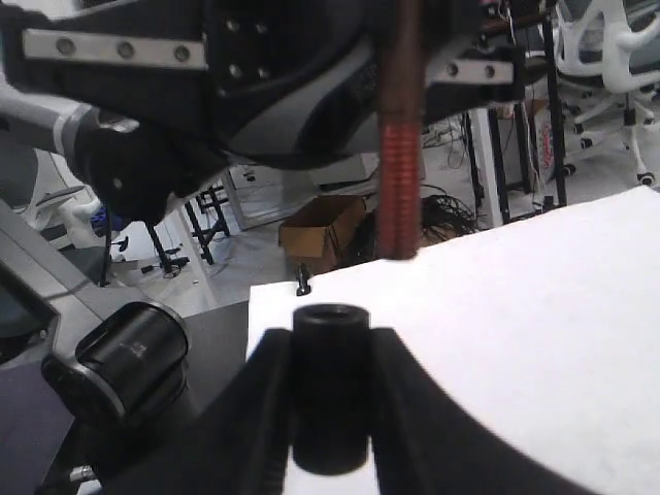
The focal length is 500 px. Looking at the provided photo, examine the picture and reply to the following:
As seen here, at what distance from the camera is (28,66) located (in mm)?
140

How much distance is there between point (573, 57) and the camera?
86.41 inches

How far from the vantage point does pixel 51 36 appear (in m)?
0.139

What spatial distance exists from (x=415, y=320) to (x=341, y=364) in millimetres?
513

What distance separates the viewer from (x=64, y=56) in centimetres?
14.1

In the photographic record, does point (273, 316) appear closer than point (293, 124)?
No

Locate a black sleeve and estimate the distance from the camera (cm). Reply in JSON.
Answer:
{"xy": [330, 396], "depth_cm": 10.4}

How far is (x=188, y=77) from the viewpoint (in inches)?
6.08

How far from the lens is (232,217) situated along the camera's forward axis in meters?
3.038

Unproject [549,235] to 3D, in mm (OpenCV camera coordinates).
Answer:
(296, 16, 688)

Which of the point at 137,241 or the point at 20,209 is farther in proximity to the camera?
the point at 137,241

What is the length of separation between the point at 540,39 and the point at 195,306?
1813mm

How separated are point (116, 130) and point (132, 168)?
21 millimetres

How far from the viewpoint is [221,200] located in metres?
3.064

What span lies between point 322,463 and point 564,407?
1.320 feet

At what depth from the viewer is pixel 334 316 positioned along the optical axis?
0.352ft

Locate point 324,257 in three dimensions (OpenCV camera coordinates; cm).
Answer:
(-2.7, 13.5, 203.9)

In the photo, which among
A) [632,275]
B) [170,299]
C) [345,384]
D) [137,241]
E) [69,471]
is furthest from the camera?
[137,241]
